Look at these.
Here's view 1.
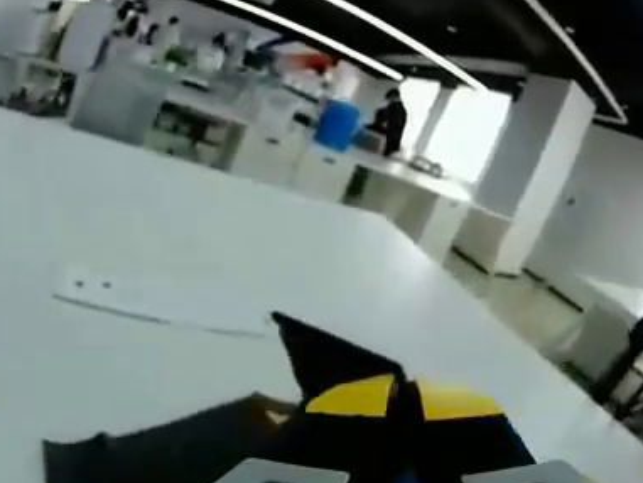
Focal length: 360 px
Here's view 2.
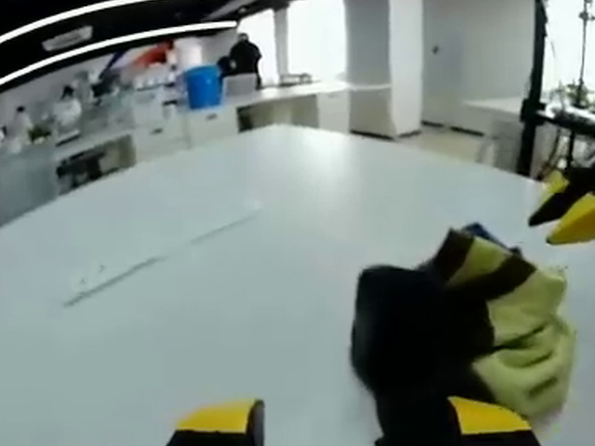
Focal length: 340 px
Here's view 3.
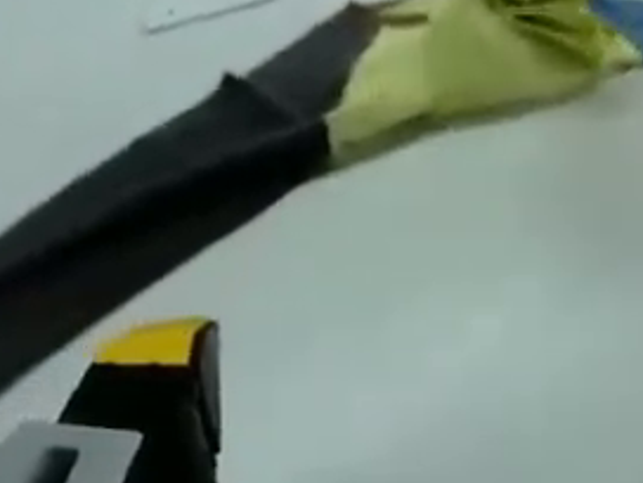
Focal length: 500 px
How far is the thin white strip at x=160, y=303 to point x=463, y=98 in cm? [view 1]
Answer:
Roughly 624 centimetres in a straight line.
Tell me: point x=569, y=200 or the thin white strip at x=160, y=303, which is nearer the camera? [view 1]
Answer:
That would be the thin white strip at x=160, y=303.
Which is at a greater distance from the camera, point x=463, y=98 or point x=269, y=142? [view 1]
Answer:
Farther: point x=463, y=98
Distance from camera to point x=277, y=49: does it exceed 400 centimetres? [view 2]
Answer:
yes
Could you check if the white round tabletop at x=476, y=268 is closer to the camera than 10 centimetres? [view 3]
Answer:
no
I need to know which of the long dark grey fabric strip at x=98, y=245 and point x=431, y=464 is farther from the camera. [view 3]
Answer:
The long dark grey fabric strip at x=98, y=245, I'd say.
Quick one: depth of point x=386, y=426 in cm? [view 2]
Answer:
Roughly 16 centimetres.
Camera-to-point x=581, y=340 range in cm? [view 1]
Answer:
Its depth is about 169 centimetres.
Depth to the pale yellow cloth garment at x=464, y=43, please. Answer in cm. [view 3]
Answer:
About 28 centimetres from the camera.
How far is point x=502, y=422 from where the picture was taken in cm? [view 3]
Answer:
Close to 17 centimetres.
